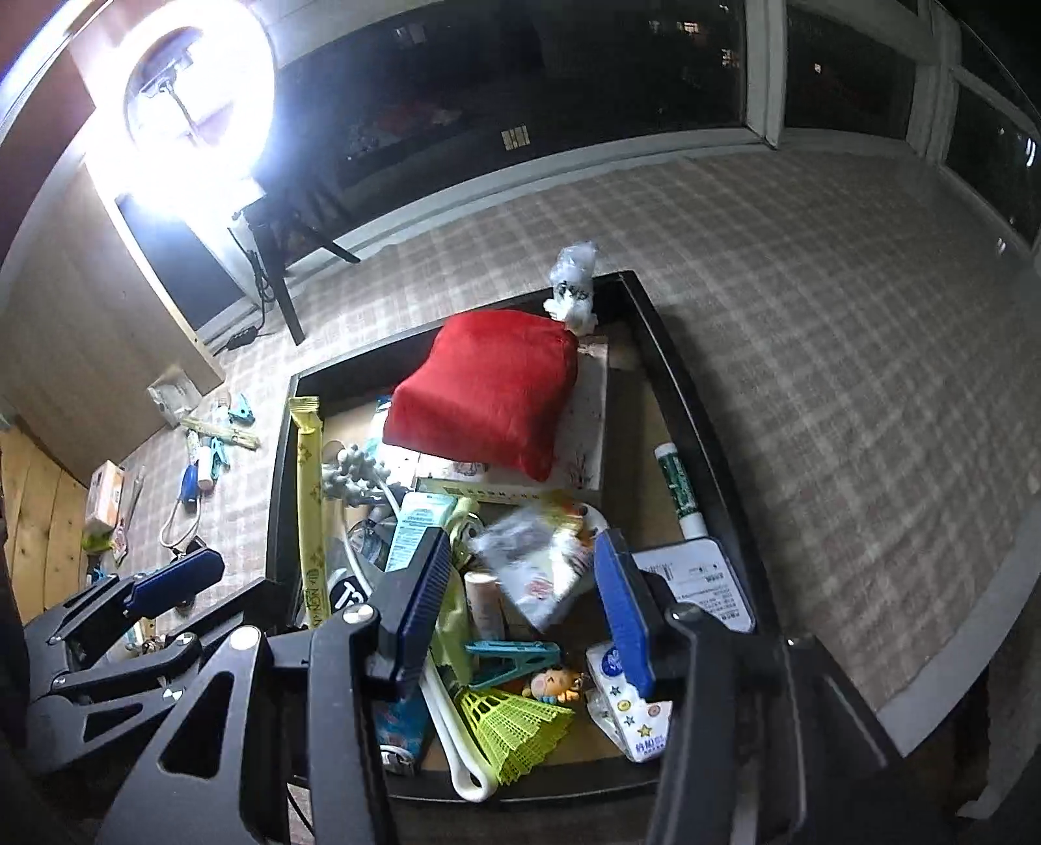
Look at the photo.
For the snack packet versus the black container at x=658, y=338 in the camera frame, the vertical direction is down.
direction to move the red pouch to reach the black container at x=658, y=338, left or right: right
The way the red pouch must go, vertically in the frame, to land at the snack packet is down.
